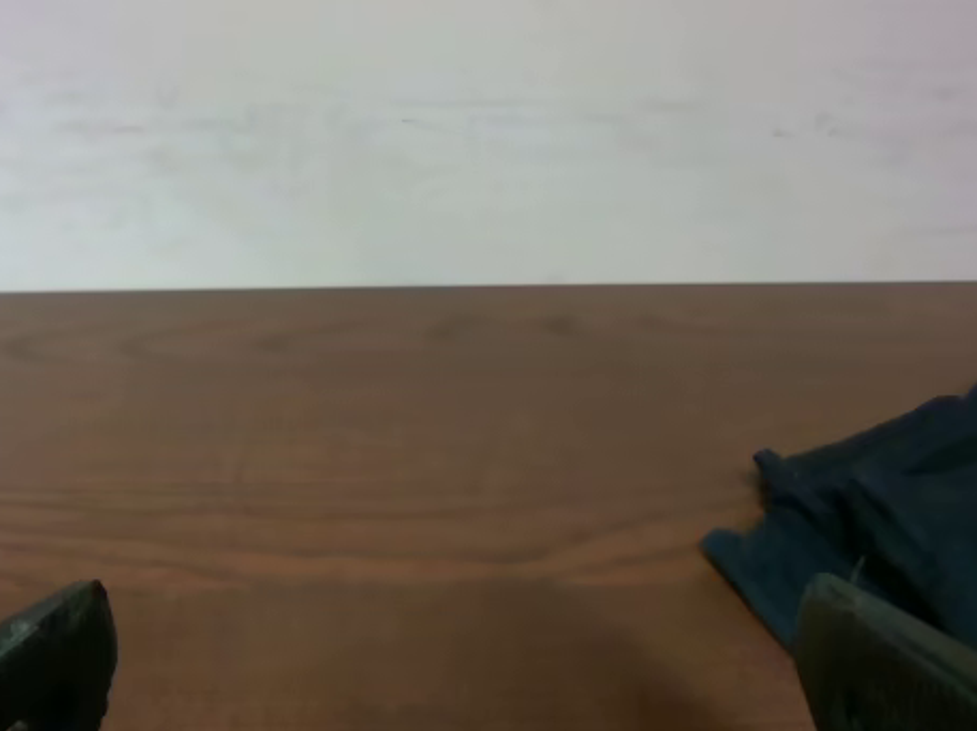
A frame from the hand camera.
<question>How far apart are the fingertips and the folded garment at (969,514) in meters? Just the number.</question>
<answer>0.341</answer>
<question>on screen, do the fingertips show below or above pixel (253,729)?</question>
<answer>above</answer>
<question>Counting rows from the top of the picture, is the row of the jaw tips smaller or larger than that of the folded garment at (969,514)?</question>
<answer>larger</answer>
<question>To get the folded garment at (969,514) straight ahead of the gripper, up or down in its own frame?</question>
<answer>down</answer>
